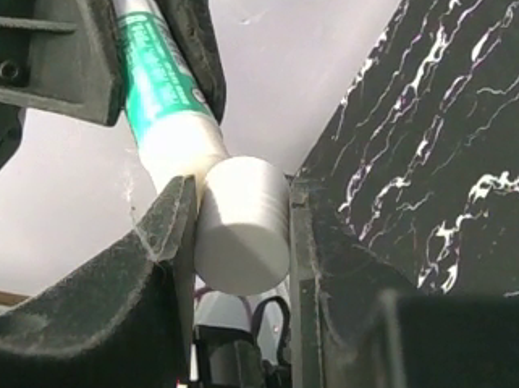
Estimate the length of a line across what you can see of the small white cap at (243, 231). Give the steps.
Real span: about 2.8 cm
Edges: (243, 157), (243, 295)
Span in the image = 295 - 157 = 138 px
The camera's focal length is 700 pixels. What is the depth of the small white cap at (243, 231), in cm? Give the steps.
Depth = focal length * real span / span in the image = 700 * 2.8 / 138 = 14.2 cm
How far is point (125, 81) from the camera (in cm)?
17.6
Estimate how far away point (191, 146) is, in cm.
15.2
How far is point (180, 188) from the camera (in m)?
0.13
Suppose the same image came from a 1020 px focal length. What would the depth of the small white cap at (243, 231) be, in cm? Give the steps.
Depth = focal length * real span / span in the image = 1020 * 2.8 / 138 = 20.7 cm
